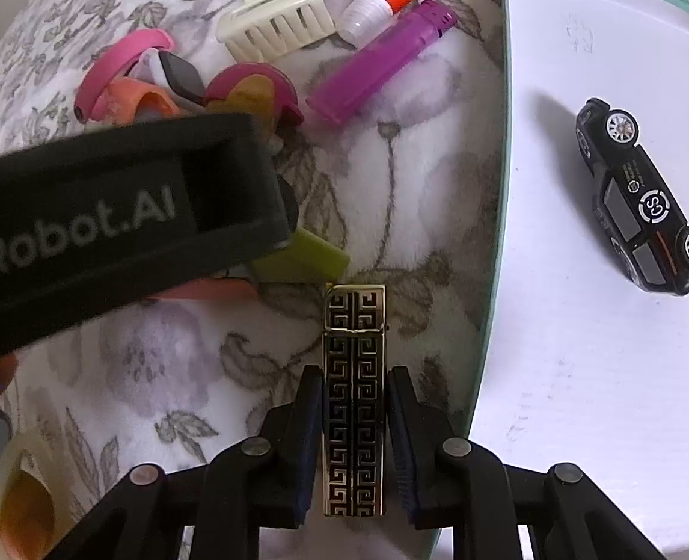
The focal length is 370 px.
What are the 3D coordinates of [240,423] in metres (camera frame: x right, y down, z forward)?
(-0.043, 0.058, 0.139)

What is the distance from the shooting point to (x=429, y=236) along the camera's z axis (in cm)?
13.0

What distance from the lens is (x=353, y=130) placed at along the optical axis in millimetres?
143

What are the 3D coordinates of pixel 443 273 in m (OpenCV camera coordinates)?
(0.035, -0.002, 0.127)

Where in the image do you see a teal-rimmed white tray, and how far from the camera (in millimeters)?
(550, 196), 118 millimeters

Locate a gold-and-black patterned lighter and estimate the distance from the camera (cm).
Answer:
(354, 385), 11.3 cm

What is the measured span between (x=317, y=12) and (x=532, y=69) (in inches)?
3.85

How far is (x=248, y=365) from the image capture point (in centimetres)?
14.1

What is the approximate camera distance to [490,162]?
0.127m

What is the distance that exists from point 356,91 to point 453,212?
6.2cm

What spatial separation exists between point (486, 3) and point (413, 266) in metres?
0.139

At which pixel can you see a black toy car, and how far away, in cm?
(646,199), 8.3 cm

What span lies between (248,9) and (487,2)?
120 mm

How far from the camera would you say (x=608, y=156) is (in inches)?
3.43

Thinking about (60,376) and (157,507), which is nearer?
(157,507)

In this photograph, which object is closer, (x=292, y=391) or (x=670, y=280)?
(x=670, y=280)

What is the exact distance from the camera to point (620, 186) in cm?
8.7

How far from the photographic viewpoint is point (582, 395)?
0.107 meters

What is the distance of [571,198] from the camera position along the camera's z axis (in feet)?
0.380

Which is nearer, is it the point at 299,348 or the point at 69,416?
the point at 299,348
